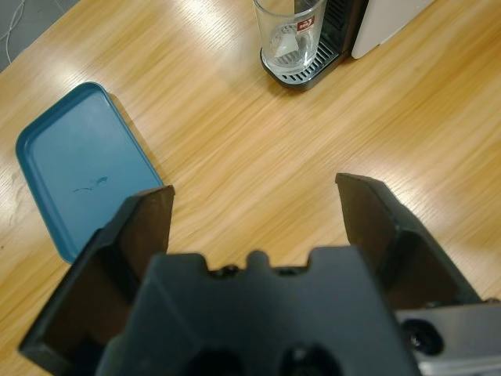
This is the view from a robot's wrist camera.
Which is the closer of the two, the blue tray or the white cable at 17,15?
blue tray
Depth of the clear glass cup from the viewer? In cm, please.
22.2
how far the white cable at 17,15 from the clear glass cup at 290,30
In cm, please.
240.3
